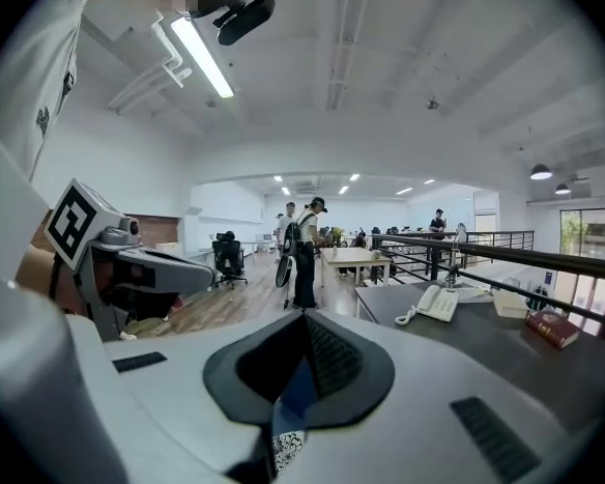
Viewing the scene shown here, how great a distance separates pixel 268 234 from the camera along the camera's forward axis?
490.6cm

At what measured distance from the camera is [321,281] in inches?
123.30

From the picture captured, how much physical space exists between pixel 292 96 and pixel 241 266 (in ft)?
11.268

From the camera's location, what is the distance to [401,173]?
8.167 ft

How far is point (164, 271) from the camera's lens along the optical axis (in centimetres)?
12.1

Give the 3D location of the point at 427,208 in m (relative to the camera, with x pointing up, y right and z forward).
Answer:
(1.094, 4.294, 4.435)

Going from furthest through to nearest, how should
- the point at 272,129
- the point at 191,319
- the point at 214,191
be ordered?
the point at 214,191 > the point at 272,129 > the point at 191,319

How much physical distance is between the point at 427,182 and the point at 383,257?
442.1cm

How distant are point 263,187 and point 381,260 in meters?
4.388

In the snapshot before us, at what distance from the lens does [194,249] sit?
2.930 metres

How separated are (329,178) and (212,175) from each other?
123.77 inches

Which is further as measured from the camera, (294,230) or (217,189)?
(217,189)

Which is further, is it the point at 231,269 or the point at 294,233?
the point at 231,269

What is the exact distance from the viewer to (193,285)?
0.147 meters

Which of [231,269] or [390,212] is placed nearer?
[231,269]

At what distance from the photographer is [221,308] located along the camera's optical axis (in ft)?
7.026

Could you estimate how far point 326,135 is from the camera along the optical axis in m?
2.422

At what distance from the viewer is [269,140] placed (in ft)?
8.146

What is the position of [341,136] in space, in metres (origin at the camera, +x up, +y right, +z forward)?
(1.895, 0.697, 2.413)

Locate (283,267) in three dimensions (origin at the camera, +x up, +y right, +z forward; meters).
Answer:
(-0.356, -0.262, 2.117)

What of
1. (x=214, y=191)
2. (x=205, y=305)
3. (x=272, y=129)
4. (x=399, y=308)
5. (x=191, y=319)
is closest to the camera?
(x=399, y=308)

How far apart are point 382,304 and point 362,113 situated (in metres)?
3.256

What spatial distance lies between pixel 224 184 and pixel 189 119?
218.6cm
